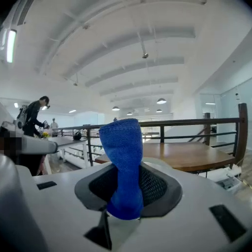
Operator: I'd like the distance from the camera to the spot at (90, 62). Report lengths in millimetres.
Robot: The camera is 2230 millimetres from the spot at (90, 62).
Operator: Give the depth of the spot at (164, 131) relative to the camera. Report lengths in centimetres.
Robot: Maybe 94.3 centimetres.
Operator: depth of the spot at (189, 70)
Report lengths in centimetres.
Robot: That's 214.7 centimetres.
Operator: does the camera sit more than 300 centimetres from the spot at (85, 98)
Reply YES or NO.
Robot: YES
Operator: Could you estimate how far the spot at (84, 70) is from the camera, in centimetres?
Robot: Roughly 280.4 centimetres.
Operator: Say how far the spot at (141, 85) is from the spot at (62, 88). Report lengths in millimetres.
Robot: Around 4587 millimetres.
